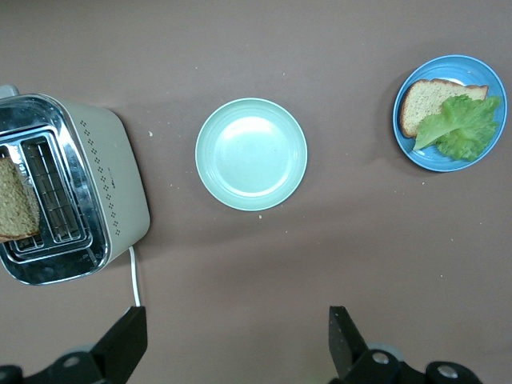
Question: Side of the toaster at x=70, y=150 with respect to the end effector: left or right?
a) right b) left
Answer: b

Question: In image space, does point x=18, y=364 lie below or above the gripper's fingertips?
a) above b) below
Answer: b

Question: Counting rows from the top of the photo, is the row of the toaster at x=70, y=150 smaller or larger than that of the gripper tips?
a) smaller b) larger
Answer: a

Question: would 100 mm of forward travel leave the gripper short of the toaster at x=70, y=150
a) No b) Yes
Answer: b

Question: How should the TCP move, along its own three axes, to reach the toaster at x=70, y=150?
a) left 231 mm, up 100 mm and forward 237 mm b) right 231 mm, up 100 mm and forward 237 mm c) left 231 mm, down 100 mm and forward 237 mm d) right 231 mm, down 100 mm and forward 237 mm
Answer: a

